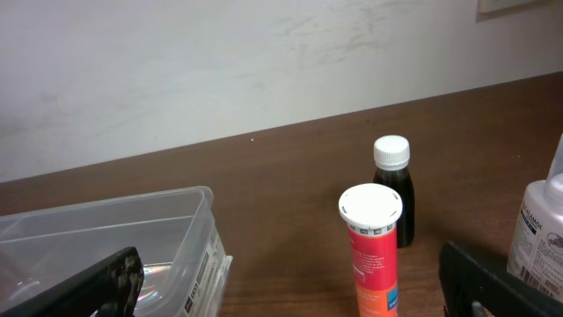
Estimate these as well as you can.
Can you tell if point (156, 216) is more than 70 cm away from the camera? Format: JSON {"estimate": false}
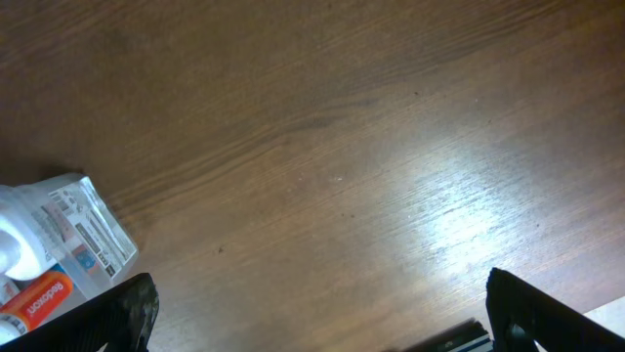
Can you tell if point (180, 259) is more than 20 cm away from the camera? Format: JSON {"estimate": true}
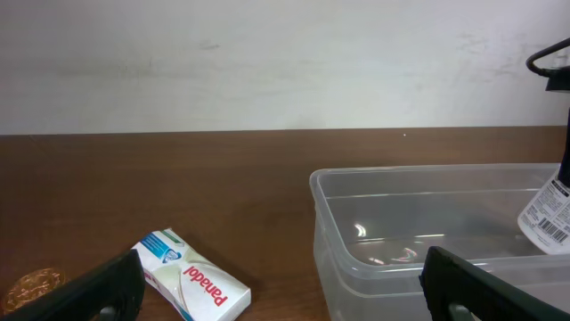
Can you tell if point (521, 159) is more than 43 cm away from the camera? Format: JSON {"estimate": true}
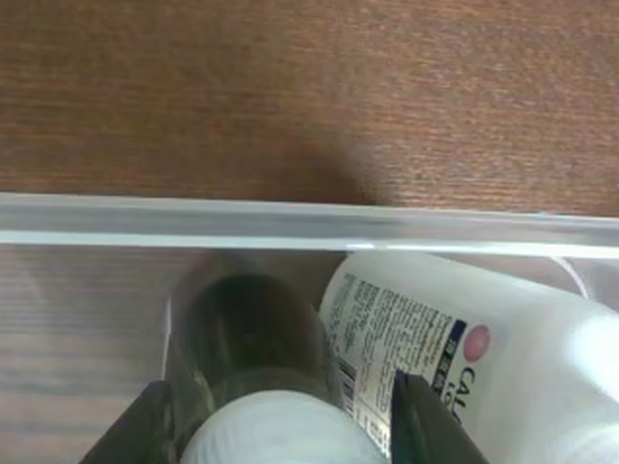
Can you tell if point (146, 249) is more than 10 cm away from the camera? Format: JSON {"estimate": true}
